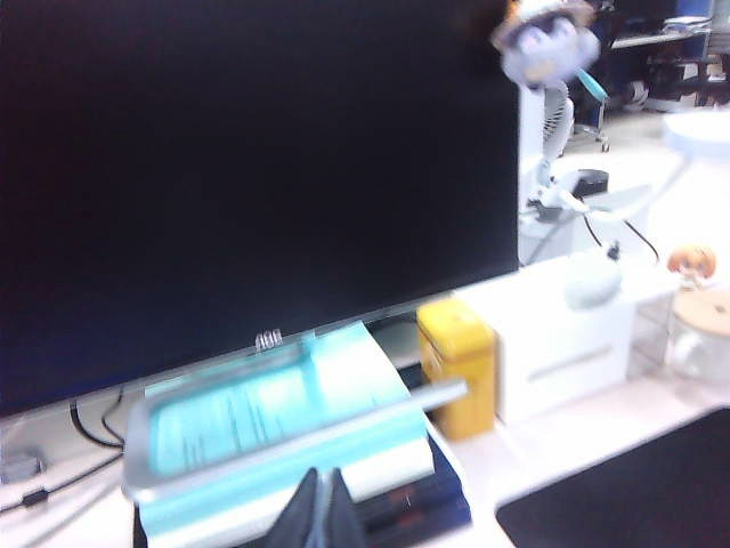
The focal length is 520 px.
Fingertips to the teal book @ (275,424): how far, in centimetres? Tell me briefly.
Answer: My estimate: 42.7 cm.
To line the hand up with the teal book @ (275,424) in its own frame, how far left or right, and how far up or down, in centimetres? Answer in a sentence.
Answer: Move 8.9 cm to the left and 30.4 cm down.
